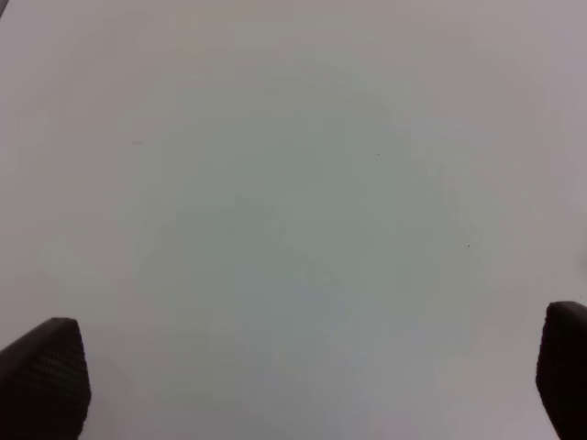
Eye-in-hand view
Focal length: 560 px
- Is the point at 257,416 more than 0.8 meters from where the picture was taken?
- Nope
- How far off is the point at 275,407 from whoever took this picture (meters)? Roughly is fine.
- 0.35 meters
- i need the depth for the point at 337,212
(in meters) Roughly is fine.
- 0.43 meters
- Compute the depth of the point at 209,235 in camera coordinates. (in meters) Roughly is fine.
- 0.41 meters
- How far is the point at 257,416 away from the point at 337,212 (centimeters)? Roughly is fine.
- 16 centimeters
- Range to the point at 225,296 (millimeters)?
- 386 millimeters
